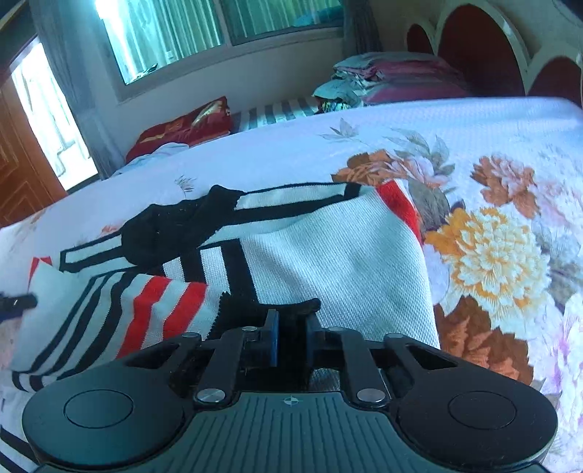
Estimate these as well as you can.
What's the camera's distance to the small white knit sweater near (328, 255)? Measure in cm.
Answer: Roughly 19.2 centimetres
Is a floral bedsheet in the frame?
Answer: Yep
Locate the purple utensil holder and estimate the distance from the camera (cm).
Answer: Not in frame
